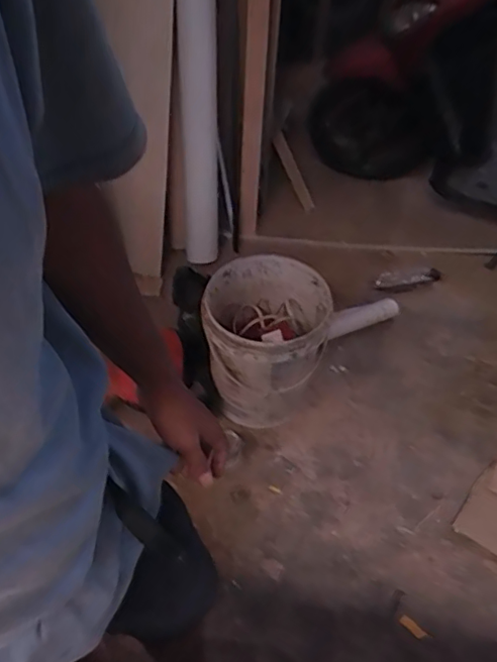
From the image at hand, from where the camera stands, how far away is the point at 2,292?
0.23 meters

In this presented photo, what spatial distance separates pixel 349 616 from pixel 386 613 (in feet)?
0.29

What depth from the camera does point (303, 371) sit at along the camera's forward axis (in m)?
1.40

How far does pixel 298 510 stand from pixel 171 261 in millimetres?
983

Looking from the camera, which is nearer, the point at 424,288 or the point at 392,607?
the point at 392,607

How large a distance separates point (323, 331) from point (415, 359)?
51.2 centimetres

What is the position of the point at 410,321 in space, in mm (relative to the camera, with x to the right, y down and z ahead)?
(496, -12, 1826)

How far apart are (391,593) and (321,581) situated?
161mm

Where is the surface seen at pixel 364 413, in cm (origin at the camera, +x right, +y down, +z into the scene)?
(32.6, 24.4, 161.5)

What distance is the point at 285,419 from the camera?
59.32 inches

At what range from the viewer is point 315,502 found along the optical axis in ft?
4.57

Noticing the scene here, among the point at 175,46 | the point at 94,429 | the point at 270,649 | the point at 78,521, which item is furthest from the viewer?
the point at 175,46

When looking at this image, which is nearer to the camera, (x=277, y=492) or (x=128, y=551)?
(x=128, y=551)

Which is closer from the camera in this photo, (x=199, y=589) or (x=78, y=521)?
(x=78, y=521)

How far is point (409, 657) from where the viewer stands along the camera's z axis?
3.743 ft

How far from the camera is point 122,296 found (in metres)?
0.53

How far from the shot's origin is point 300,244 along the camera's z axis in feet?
6.61

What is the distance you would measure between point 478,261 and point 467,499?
2.930ft

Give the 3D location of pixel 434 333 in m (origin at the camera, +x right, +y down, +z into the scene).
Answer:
(0.552, 0.024, 1.766)

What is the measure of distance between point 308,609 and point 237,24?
5.348ft

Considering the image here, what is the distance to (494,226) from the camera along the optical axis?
2.33 m

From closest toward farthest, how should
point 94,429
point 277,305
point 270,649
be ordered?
point 94,429
point 270,649
point 277,305

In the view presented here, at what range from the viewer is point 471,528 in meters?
1.40
